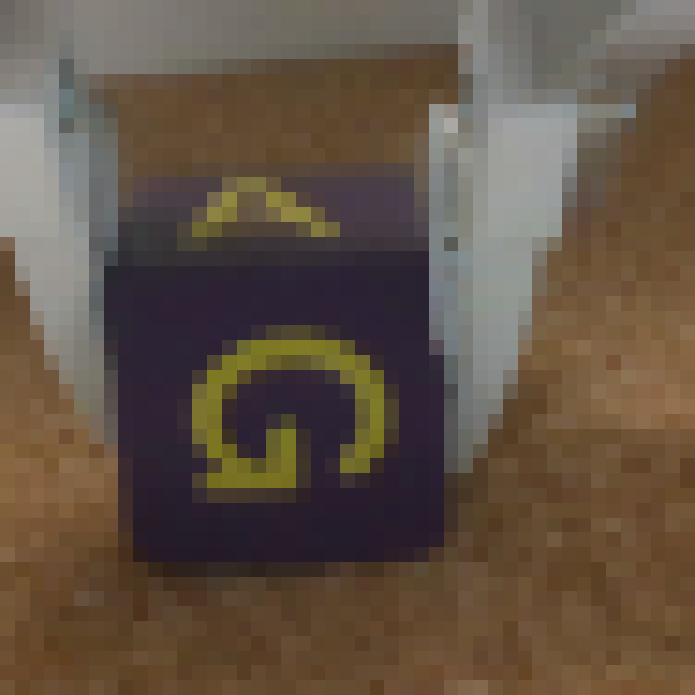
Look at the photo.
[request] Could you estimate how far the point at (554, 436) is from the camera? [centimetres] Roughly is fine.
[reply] 20 centimetres
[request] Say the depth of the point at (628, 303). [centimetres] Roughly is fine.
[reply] 24 centimetres
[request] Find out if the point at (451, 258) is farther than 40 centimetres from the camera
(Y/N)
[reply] N
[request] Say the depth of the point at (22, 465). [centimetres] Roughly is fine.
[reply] 20 centimetres
